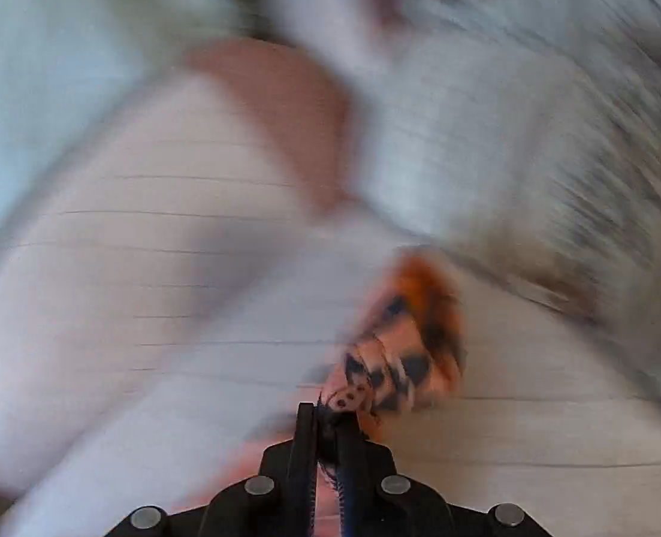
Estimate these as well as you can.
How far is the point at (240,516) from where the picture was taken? 5.8cm.
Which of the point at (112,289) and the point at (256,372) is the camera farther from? The point at (112,289).
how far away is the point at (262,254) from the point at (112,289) 17.9cm.
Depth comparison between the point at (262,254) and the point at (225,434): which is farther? The point at (262,254).
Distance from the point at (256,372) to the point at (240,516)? 22.2cm.
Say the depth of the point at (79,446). 34.4cm.
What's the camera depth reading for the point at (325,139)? 41.3cm.
